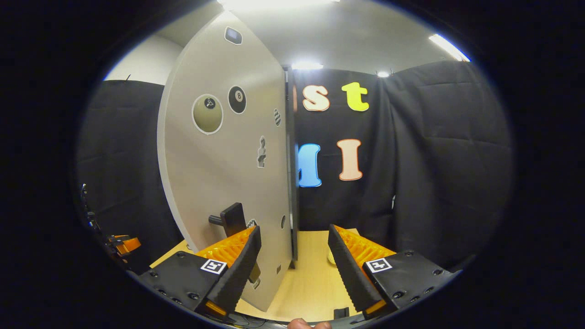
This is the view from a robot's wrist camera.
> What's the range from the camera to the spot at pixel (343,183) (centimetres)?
Maybe 88.4 cm.
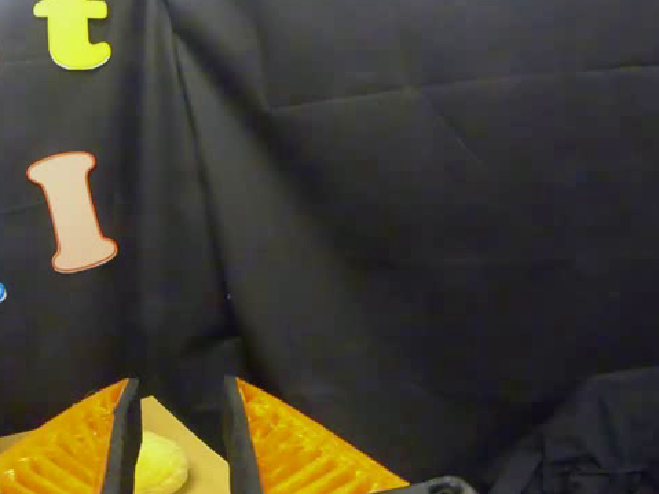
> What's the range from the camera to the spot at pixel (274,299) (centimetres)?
Maybe 95.8 cm.
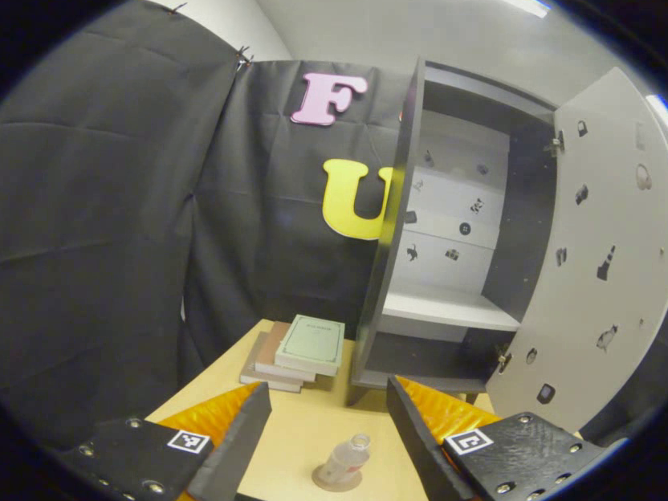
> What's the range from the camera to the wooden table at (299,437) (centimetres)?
Maybe 42.9 cm.
